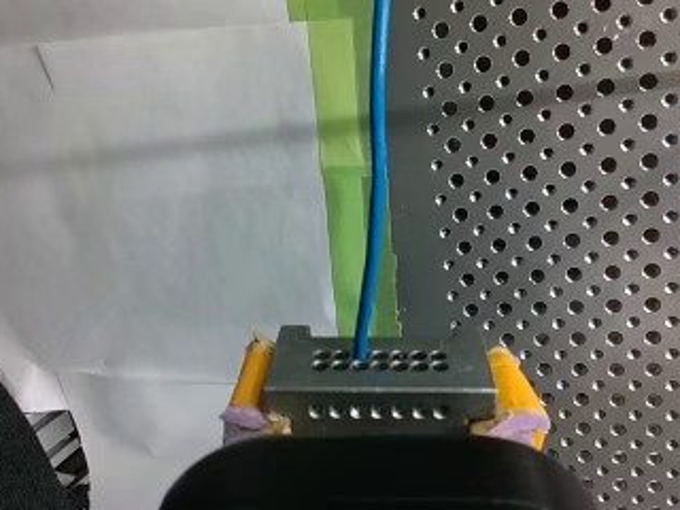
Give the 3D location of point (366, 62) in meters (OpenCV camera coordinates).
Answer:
(0.015, -0.107, 0.358)

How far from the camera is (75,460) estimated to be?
587 millimetres

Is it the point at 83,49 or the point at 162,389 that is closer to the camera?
the point at 83,49

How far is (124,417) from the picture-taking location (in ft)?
1.769

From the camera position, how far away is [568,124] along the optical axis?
0.337 meters

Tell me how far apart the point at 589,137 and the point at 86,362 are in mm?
421

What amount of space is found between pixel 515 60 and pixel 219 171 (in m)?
0.194

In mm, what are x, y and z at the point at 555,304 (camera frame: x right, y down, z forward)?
(125, 29, 366)

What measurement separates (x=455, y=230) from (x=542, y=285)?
60 millimetres

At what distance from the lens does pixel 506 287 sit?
1.222 feet

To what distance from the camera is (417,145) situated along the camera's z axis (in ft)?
1.192

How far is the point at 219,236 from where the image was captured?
1.430 ft

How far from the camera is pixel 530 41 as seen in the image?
1.077ft

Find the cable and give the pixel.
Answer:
(377, 160)

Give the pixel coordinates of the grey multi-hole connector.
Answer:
(377,381)

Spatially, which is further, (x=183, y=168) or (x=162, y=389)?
(x=162, y=389)

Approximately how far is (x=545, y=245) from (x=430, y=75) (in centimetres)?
11.4

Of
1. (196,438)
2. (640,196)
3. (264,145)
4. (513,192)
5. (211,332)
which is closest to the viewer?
(640,196)

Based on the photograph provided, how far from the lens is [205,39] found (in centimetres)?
38.9
